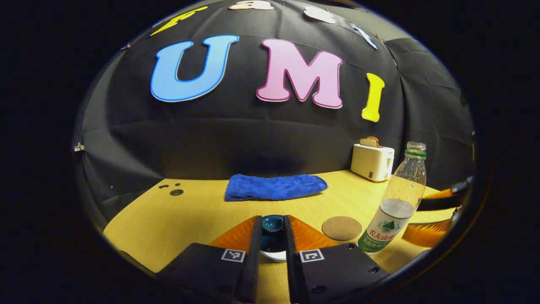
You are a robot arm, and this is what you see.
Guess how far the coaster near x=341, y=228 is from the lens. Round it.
Somewhere near 23cm.
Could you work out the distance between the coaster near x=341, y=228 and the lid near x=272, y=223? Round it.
Around 21cm, point to point.
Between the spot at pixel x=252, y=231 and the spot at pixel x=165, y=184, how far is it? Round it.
It comes to 53cm.
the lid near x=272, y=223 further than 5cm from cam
yes
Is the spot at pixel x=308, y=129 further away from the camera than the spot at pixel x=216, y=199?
yes
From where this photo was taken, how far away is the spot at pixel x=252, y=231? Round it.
Close to 10cm.
